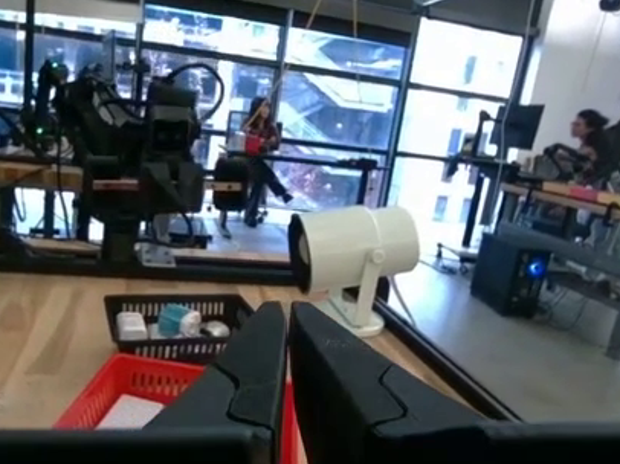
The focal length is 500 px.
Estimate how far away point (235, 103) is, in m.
4.365
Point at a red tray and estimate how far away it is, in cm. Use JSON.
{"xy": [155, 379], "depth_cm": 40.6}
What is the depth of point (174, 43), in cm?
416.8
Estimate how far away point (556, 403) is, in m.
2.163
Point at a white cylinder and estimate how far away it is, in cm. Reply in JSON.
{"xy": [351, 231], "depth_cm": 61.5}
